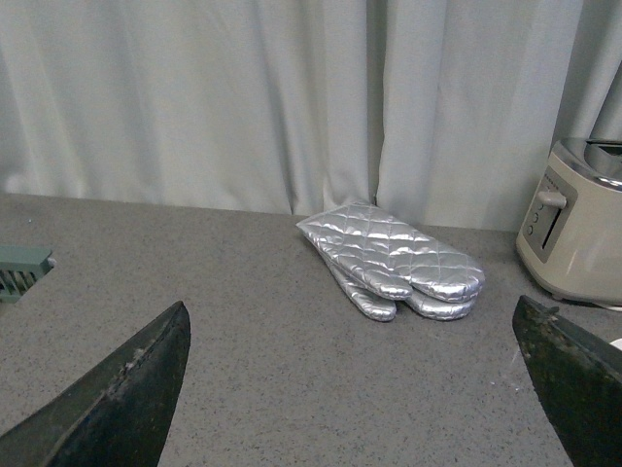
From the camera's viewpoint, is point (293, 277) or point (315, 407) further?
point (293, 277)

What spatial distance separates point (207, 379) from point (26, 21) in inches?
22.82

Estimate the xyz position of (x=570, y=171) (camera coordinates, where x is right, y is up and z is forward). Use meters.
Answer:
(0.321, 0.084, 0.476)

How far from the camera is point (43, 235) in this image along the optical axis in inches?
24.93

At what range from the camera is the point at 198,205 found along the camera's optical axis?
723 millimetres

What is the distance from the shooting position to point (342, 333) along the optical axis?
1.547ft

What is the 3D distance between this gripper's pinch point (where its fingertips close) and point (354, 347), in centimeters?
36.9

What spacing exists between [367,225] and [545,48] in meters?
0.34

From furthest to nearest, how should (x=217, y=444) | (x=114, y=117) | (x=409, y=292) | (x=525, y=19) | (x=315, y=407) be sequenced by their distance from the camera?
1. (x=114, y=117)
2. (x=525, y=19)
3. (x=409, y=292)
4. (x=315, y=407)
5. (x=217, y=444)

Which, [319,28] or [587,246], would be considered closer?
[587,246]

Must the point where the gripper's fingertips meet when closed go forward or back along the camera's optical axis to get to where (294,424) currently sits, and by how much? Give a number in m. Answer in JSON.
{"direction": "forward", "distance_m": 0.268}

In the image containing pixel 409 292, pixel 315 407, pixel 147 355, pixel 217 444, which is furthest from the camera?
pixel 409 292

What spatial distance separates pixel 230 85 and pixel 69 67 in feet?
0.83

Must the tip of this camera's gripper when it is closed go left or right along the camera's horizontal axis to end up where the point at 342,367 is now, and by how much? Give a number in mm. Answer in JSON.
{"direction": "right", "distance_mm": 25}

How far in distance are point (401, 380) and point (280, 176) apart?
1.297ft

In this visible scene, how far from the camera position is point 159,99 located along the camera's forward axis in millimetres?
615

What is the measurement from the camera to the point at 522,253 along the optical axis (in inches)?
22.81

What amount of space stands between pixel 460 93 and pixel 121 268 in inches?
21.88

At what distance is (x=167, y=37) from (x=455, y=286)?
1.741 ft

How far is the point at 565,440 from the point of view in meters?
0.08

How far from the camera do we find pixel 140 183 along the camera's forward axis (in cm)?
70.8

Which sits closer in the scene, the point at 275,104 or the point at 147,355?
the point at 147,355

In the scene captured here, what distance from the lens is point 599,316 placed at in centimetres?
50.7

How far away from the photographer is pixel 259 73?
0.58 m

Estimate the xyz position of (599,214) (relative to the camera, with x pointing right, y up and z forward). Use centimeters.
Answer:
(34.1, 2.9, 45.4)

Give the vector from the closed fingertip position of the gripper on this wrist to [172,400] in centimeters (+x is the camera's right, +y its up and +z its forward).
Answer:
(-4.2, -1.8, -1.4)

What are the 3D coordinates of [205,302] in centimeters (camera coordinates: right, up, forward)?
(-13.8, -8.2, 51.0)
